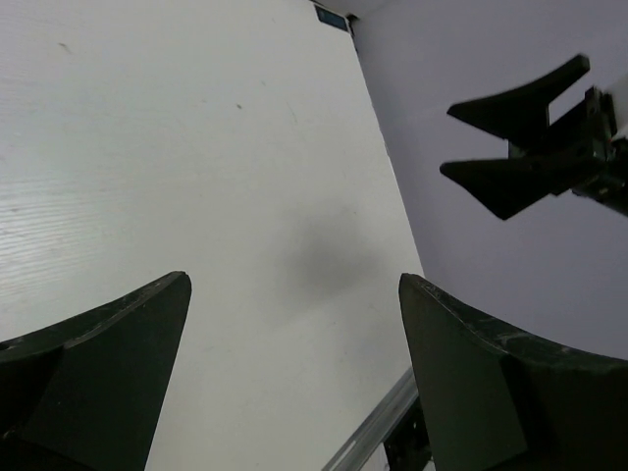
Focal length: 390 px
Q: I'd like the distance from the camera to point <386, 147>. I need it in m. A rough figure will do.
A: The camera is 0.81 m from point <386, 147>.
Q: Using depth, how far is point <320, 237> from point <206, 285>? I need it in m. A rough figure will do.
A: 0.21 m
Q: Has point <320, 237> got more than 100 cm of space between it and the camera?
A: no
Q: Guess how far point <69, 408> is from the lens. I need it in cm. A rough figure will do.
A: It's 8 cm away.
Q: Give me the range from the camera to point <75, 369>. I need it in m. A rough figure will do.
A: Looks like 0.08 m.
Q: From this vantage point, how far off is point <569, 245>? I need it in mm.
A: Roughly 713 mm from the viewpoint.
